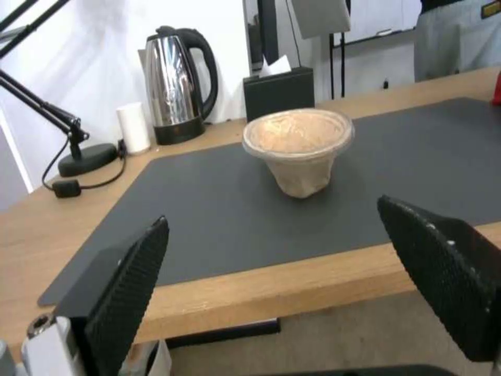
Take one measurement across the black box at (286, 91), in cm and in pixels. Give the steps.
True size ≈ 19.7 cm
Endpoints: (244, 100), (313, 86)
Apparent size = √((313 − 244)² + (100 − 86)²) = 70 px
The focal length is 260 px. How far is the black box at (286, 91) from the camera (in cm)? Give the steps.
Distance from the camera = focal length × true size / apparent size = 260 × 19.7 / 70 = 73.2 cm
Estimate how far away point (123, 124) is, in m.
0.673
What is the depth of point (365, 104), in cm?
72.7
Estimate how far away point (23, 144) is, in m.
0.875
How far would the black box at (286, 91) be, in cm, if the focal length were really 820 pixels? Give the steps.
Distance from the camera = focal length × true size / apparent size = 820 × 19.7 / 70 = 230.8 cm
